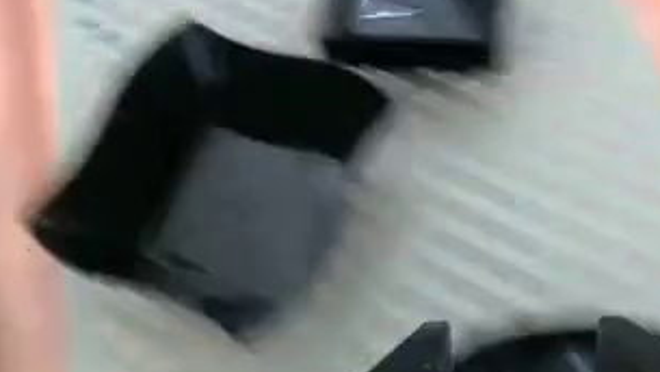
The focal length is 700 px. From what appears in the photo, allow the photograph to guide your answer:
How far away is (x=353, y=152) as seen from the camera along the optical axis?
255mm

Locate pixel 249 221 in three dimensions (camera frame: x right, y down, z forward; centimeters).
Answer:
(-2.6, 1.3, 25.0)

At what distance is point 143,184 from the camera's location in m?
0.26

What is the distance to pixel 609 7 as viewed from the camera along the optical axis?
0.887 feet

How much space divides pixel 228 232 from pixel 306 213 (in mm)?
27

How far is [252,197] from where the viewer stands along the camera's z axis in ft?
0.83

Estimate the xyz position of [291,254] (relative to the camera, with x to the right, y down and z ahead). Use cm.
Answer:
(-1.2, 2.3, 24.0)

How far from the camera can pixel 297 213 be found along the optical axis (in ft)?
0.81

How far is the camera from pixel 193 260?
24.7cm

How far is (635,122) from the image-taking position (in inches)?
9.50

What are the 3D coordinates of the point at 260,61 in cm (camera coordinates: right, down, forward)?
(-2.5, -4.6, 27.4)

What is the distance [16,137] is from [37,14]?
0.10 metres

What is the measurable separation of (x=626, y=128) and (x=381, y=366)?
0.627 ft

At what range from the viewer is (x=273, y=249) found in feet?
0.80

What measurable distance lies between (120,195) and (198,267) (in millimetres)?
39

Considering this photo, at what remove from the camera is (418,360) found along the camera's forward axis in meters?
0.09
